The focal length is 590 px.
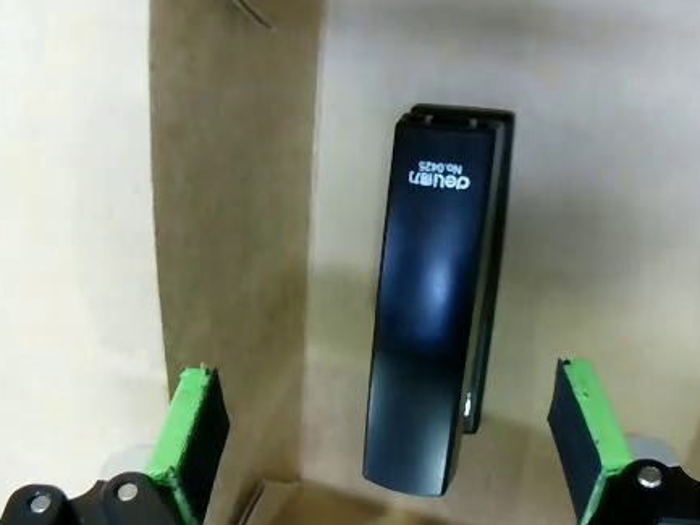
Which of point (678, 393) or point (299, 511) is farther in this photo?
point (299, 511)

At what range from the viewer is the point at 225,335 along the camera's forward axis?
6.75 inches

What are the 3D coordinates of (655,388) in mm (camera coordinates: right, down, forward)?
(109, 46, 189)

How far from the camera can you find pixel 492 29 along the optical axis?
16.8cm

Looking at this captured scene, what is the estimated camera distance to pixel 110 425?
161 mm

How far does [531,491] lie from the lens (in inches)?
8.75

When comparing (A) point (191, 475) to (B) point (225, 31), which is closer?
(A) point (191, 475)

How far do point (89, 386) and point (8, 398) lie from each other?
0.049m

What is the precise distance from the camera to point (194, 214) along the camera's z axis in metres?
0.146

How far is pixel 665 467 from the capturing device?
95 mm

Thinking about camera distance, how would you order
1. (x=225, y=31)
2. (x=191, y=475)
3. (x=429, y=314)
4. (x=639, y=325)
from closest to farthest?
1. (x=191, y=475)
2. (x=225, y=31)
3. (x=429, y=314)
4. (x=639, y=325)

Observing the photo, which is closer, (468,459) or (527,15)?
(527,15)

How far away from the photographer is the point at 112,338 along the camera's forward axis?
148 millimetres

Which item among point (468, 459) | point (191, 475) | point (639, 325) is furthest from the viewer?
point (468, 459)

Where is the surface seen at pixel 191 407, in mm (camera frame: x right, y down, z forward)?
(-33, 31, 120)

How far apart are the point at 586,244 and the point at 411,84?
77 mm

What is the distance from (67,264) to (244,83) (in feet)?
0.224

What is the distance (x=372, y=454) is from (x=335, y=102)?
0.116 metres

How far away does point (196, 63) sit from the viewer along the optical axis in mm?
132

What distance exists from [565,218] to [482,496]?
0.124m

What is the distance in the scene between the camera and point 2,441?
0.192m

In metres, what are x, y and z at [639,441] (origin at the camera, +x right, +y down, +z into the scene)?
(0.058, 0.037, 0.106)

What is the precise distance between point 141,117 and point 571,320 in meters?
0.150
